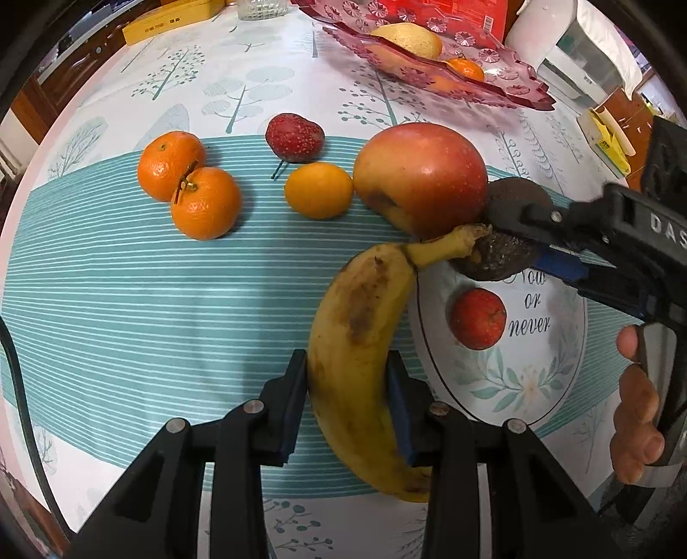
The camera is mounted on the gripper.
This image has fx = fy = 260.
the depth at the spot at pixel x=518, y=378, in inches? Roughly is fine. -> ~6 in
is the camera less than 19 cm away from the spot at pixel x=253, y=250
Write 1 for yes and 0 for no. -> 1
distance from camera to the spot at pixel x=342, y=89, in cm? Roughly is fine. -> ~18 cm
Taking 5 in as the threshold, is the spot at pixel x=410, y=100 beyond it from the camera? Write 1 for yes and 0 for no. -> 1
